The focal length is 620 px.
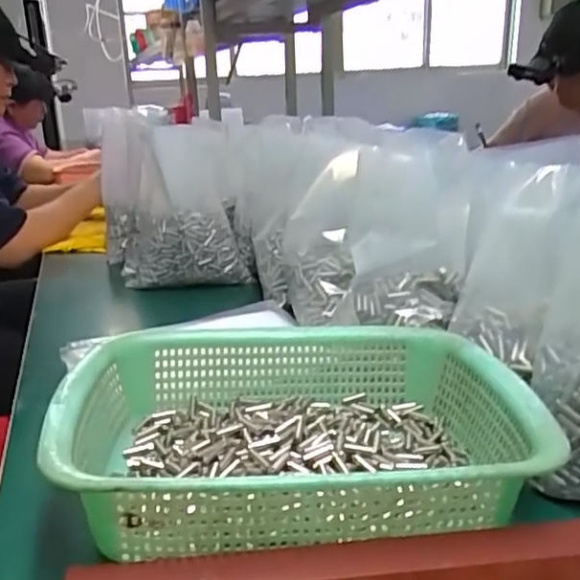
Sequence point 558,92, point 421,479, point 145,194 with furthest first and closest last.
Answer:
1. point 558,92
2. point 145,194
3. point 421,479

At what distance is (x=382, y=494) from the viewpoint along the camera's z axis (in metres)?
0.333

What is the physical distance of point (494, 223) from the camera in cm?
52.4

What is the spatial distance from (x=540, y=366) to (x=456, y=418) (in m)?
0.083

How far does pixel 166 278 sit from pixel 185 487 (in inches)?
24.41

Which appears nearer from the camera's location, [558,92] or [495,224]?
[495,224]

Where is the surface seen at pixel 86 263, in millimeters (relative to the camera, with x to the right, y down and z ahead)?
(-361, -47, 1091)

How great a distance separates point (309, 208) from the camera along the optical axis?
741 millimetres

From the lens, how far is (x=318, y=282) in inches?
27.41

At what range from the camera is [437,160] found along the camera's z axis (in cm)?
60.2

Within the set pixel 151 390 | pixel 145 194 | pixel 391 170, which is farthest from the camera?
pixel 145 194

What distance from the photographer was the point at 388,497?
33.3 cm

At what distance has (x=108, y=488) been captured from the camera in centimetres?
29.8

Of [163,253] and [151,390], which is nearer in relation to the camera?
[151,390]

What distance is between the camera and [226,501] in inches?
12.81

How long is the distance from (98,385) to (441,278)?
0.316m

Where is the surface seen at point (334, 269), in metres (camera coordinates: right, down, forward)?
(0.050, -0.023, 0.700)

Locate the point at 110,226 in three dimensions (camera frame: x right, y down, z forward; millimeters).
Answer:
(-313, -111, 1074)

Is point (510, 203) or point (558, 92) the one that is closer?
point (510, 203)

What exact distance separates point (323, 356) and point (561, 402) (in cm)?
18.9

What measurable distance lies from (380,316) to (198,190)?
52.3 cm

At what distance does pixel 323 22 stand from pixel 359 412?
1299 millimetres

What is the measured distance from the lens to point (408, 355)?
0.520 m
